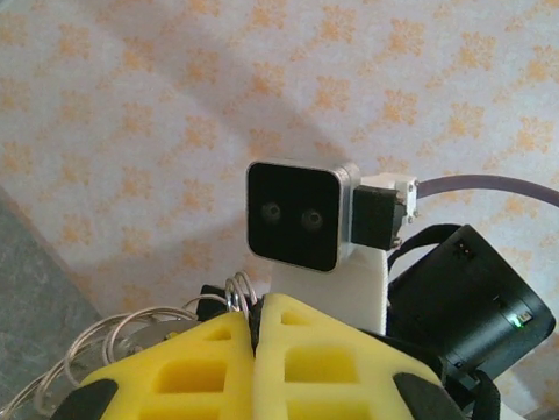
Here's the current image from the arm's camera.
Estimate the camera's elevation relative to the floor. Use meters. The camera is at 0.427 m.
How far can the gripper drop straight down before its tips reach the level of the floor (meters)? The tips are 0.392 m up.
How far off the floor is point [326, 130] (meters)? It's 0.428 m up.
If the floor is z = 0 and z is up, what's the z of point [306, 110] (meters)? Its height is 0.422 m.
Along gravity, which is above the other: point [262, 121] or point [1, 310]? It's point [262, 121].
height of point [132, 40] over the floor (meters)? Its height is 0.286 m.
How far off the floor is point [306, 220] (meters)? Its height is 0.400 m.
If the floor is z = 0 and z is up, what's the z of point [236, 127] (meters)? It's 0.328 m up.
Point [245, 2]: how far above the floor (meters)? It's 0.444 m up.
